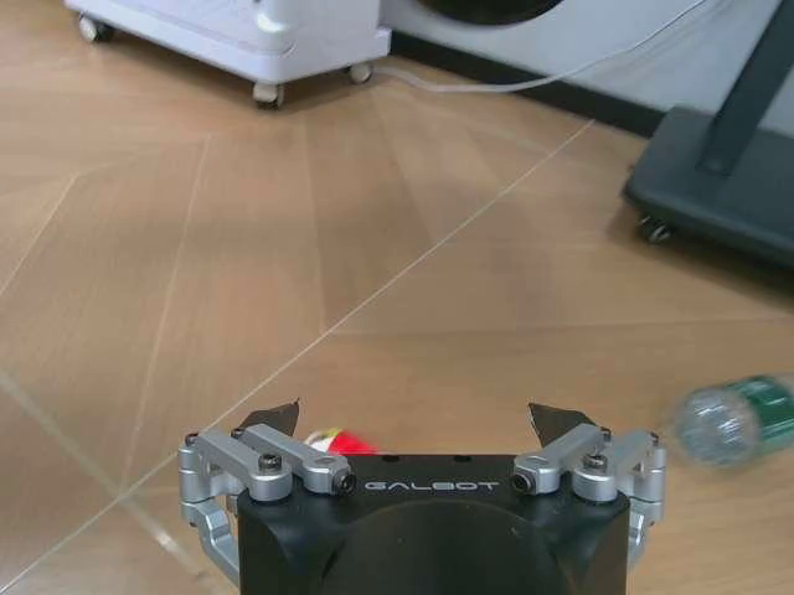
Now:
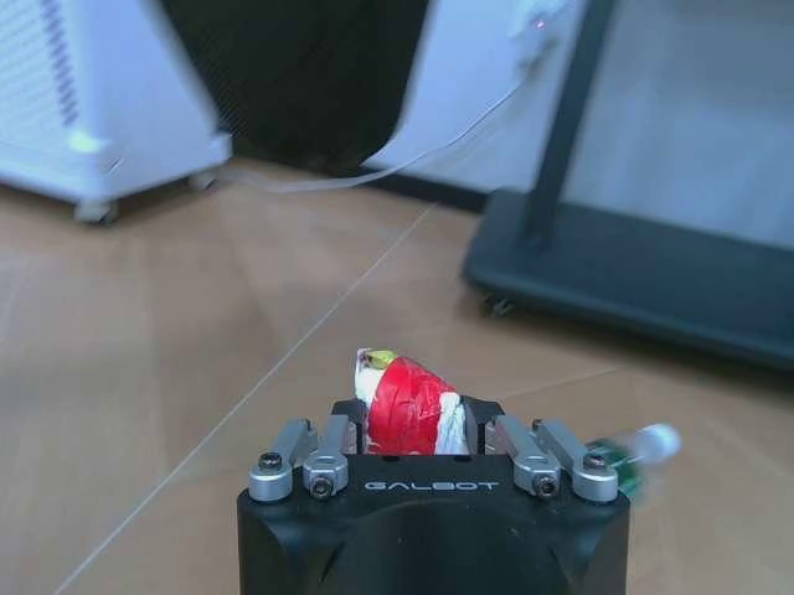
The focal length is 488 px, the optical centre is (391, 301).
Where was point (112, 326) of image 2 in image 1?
[281, 199]
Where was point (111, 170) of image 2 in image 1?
[286, 53]
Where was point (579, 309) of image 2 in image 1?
[756, 244]
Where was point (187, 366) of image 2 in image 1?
[345, 242]
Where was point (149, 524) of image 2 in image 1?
[313, 364]
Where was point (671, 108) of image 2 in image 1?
out of view
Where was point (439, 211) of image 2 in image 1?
[600, 128]
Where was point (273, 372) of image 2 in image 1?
[421, 260]
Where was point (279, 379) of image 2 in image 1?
[426, 267]
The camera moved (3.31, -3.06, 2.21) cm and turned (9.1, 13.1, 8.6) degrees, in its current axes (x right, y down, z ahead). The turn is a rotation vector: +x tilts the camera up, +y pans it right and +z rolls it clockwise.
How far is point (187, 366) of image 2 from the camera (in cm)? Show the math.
Same point in image 1: (345, 242)
Lens distortion: small
Without the rotation = (345, 242) rotated by (-9.1, -13.1, -8.6) degrees = (226, 335)
Disparity in x = 226 - 187 = 39 px
Pixels from centre = 226 - 391 = -165 px
Depth = (focal length * move right - pixels from centre * move ahead) / disparity = (488 * 3.31 - (-165) * 2.21) / 39 = (1615.28 - (-364.65)) / 39 = 1979.93 / 39 = 50.8 cm
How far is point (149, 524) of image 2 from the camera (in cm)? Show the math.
Same point in image 1: (313, 364)
Lens distortion: small
Without the rotation = (313, 364) rotated by (-9.1, -13.1, -8.6) degrees = (205, 473)
Disparity in x = 205 - 149 = 56 px
Pixels from centre = 205 - 391 = -186 px
Depth = (focal length * move right - pixels from centre * move ahead) / disparity = (488 * 3.31 - (-186) * 2.21) / 56 = (1615.28 - (-411.06)) / 56 = 2026.34 / 56 = 36.2 cm
